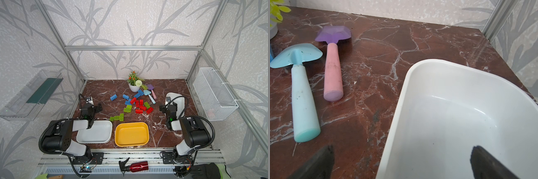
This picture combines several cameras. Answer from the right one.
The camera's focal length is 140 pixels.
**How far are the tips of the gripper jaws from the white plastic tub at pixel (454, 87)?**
I estimate 0.151m.

